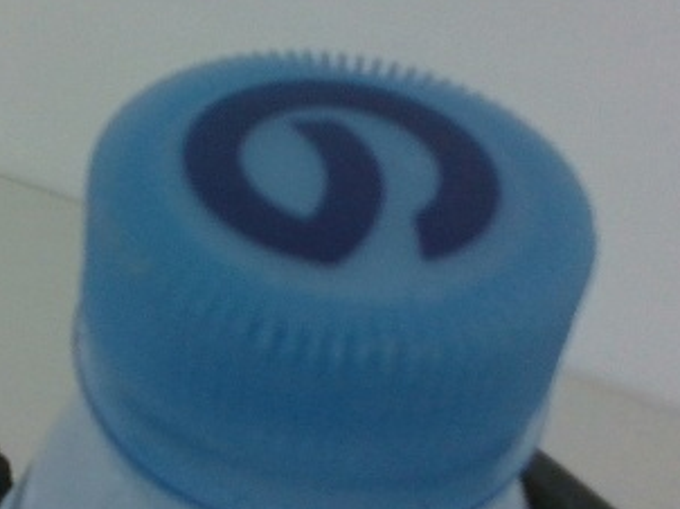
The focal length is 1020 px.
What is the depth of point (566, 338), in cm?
39.6
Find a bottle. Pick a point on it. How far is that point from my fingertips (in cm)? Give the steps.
Where the fingertips would meet: pixel (247, 505), depth ≈ 11.9 cm
Bottle: pixel (338, 266), depth ≈ 39.0 cm
Forward = object depth − fingertip depth = 39.0 − 11.9 = 27.1 cm
Right of the fingertips ≈ 5.0 cm
Down from the fingertips ≈ -1.9 cm
Straight-line distance = √(forward² + right² + down²) = √(27.1² + 5.0² + (-1.9)²) = 27.6 cm
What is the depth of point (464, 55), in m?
0.35
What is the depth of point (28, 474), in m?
0.34
